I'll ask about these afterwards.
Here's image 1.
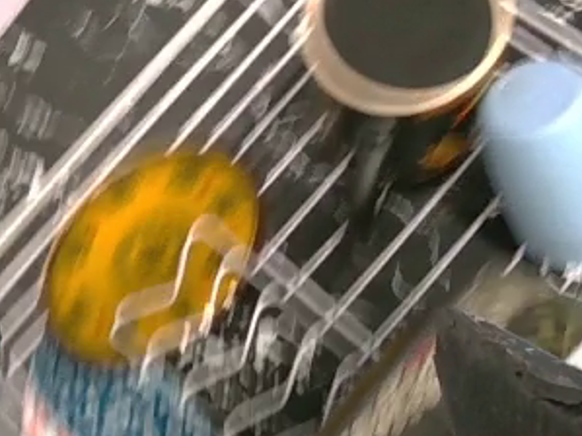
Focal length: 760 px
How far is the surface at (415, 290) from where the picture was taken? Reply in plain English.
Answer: Around 493 mm.
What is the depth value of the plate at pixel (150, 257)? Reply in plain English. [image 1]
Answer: The depth is 444 mm.
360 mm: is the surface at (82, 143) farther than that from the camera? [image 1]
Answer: Yes
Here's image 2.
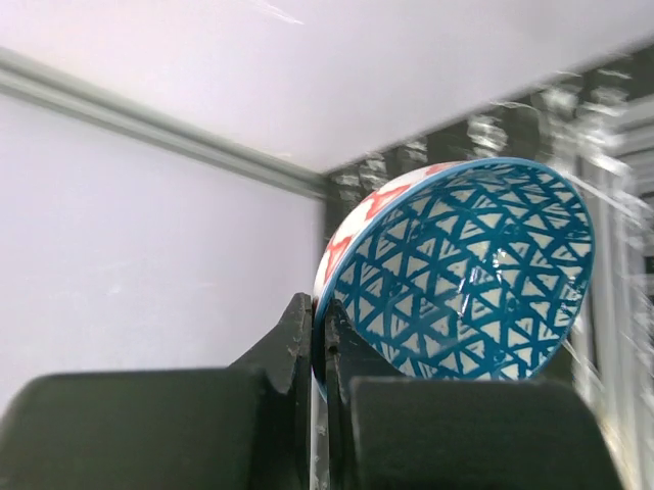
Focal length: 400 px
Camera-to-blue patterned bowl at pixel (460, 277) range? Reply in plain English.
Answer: It's roughly 183 mm from the lens.
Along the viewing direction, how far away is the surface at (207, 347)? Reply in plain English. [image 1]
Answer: Roughly 502 mm from the viewpoint.
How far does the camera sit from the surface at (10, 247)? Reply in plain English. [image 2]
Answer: That's 368 mm.
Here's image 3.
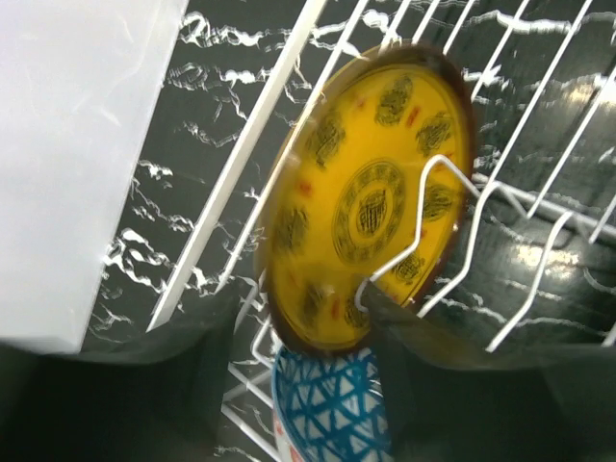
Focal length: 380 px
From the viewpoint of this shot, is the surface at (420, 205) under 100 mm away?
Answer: No
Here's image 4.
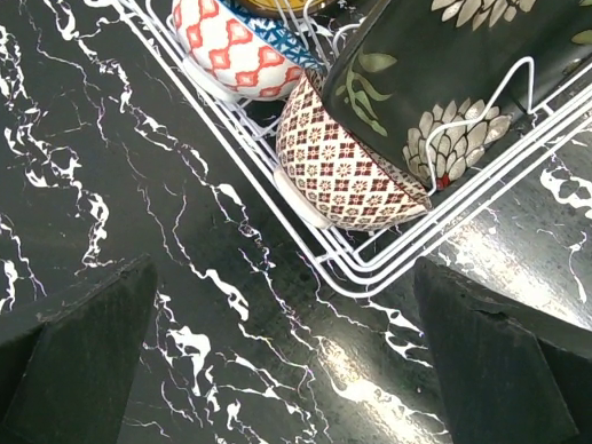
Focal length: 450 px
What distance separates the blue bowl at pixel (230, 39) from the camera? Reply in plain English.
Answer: I'd say 259 mm.
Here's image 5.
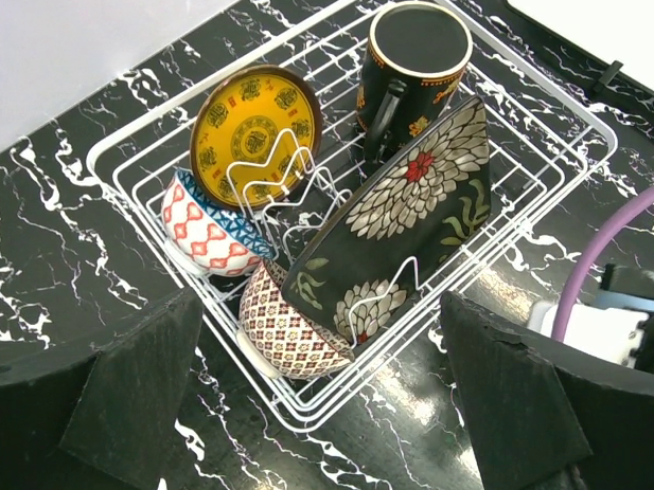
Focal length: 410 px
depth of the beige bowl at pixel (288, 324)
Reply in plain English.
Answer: Looks like 299 mm.
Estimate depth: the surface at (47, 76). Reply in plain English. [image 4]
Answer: The surface at (47, 76) sits about 428 mm away.
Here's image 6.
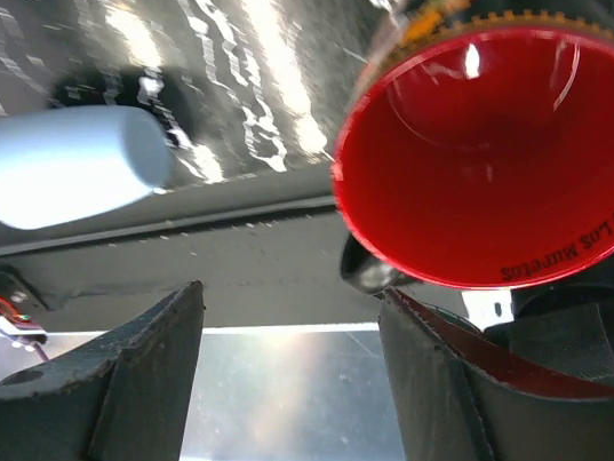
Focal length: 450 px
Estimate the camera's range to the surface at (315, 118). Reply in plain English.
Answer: Looks like 275 mm.
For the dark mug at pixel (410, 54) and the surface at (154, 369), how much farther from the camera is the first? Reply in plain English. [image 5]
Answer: About 289 mm further away.
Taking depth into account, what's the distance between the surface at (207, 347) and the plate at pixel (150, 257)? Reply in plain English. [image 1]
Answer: ~89 mm
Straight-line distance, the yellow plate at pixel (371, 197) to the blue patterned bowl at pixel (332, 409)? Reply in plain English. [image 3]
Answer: They're about 109 mm apart.
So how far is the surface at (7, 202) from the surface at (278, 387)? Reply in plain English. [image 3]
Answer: About 241 mm apart.
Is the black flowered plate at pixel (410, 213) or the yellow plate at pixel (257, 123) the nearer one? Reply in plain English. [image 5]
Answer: The black flowered plate, by the look of it.
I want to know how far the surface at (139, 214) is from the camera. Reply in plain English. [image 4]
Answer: 394 mm or so.
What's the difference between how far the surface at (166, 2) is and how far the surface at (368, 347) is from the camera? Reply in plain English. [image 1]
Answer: Around 81 mm deeper.
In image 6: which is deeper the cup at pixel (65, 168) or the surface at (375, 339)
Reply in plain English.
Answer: I'd go with the surface at (375, 339).
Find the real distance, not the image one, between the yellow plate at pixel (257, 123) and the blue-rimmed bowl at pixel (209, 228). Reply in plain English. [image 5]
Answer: I'd say 139 mm.
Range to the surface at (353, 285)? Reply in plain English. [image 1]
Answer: I'd say 499 mm.
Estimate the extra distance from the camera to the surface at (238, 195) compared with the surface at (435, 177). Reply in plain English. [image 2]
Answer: The gap is 415 mm.
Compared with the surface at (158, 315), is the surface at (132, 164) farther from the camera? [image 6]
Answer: Yes
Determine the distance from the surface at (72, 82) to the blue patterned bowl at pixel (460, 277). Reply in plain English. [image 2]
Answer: Roughly 428 mm in a straight line.
